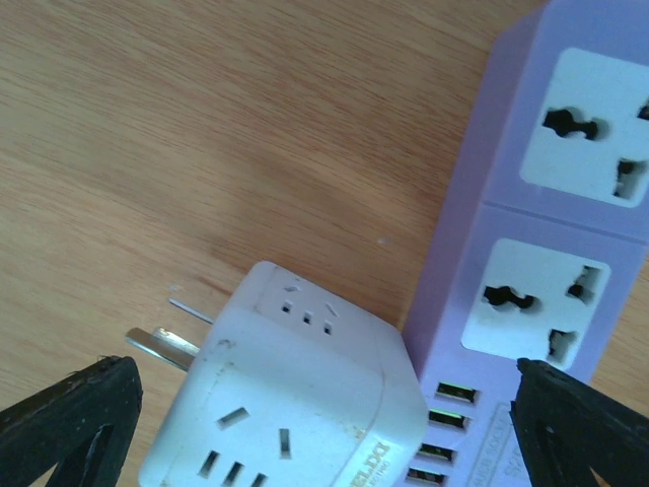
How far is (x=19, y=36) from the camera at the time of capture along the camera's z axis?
0.13 meters

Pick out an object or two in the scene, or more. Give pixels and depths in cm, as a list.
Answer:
- lilac power strip [568, 254]: 10.8 cm
- white cube adapter [294, 406]: 9.0 cm
- purple strip [548, 254]: 10.8 cm

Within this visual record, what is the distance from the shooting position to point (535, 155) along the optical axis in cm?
10.2

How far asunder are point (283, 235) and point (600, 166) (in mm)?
96

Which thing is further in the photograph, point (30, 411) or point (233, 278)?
point (233, 278)

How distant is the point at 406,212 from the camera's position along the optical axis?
0.14m

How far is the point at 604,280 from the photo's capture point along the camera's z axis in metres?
0.11

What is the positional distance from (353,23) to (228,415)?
0.12 meters

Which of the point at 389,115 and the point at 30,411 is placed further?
the point at 389,115

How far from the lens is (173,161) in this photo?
0.14 m

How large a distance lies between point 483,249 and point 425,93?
0.06m

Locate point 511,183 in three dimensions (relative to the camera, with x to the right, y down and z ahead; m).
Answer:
(0.050, -0.015, 0.104)

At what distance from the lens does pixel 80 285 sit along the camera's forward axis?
5.82 inches

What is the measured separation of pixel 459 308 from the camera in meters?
0.11

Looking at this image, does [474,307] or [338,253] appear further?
[338,253]

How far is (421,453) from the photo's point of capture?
0.408 ft

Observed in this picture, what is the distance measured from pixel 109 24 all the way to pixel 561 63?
5.32 inches

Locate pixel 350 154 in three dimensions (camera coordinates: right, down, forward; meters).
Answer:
(0.010, -0.029, 0.134)
